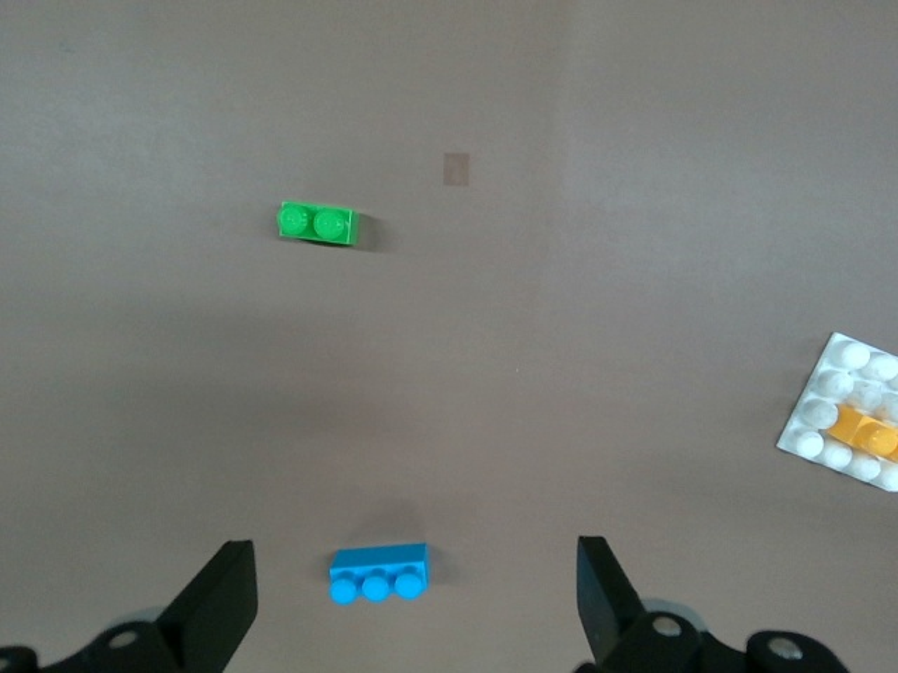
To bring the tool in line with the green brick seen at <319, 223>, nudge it left.
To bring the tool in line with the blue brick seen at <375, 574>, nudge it left.
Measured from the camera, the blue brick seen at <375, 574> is 53.3 cm away.
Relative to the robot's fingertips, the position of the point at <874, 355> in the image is higher.
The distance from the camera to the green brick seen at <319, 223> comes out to 47.4 cm.
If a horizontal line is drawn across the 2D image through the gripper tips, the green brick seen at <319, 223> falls above it.
